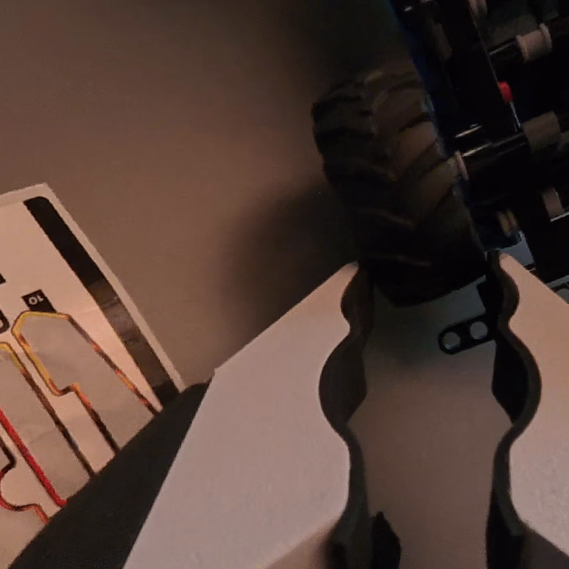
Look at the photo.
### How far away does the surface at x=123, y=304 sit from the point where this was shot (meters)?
0.145

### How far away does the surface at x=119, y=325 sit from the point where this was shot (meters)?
0.143

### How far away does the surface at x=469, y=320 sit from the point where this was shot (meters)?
0.151

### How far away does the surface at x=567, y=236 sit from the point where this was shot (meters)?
0.140

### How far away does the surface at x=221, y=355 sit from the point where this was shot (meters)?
0.147

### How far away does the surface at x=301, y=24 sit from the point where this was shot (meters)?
0.195

